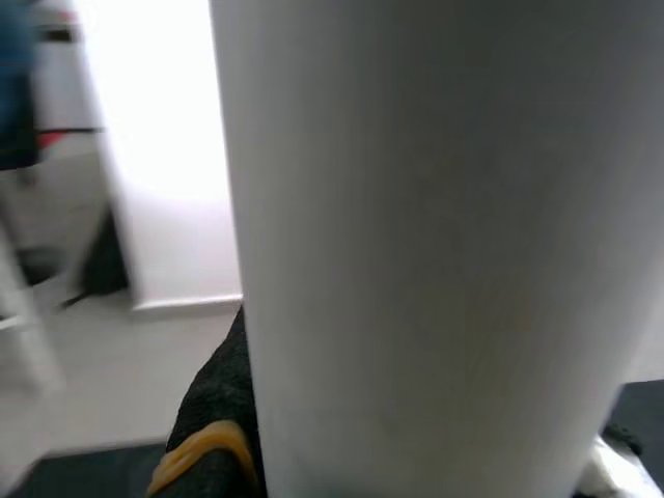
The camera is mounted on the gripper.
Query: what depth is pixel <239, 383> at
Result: 7.1 centimeters.
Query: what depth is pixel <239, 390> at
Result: 7.0 centimeters.
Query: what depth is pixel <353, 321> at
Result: 5.8 centimeters.
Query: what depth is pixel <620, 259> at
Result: 5.2 centimeters.
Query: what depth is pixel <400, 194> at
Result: 5.0 centimeters.
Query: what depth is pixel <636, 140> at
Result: 4.7 centimeters.
